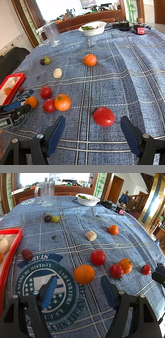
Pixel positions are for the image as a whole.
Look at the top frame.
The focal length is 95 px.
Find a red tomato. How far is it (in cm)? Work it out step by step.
Pixel: (104, 116)
Opposite edges: (93, 111), (114, 121)
Apparent size = √((114 − 93)² + (121 − 111)²) = 23 px
Real size ≈ 3.6 cm
Distance = focal length × real size ÷ apparent size = 95 × 3.6 ÷ 23 = 14.9 cm
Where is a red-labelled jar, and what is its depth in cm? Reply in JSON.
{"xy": [140, 29], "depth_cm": 33.6}
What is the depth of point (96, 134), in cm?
14.5
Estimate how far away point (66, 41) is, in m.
0.47
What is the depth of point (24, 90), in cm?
28.3
